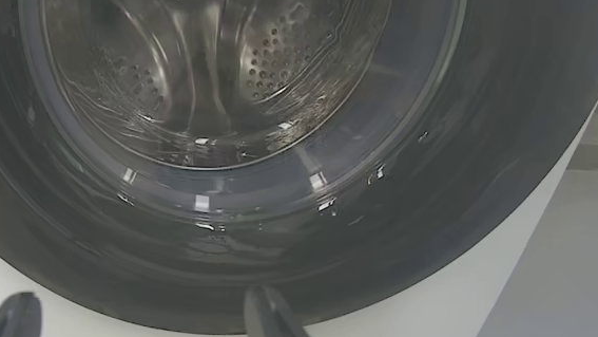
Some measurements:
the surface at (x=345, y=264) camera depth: 16.8 inches
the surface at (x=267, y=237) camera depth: 16.6 inches
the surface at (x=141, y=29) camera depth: 15.5 inches
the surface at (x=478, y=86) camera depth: 15.5 inches
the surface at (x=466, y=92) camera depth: 15.6 inches
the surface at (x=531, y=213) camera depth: 19.8 inches
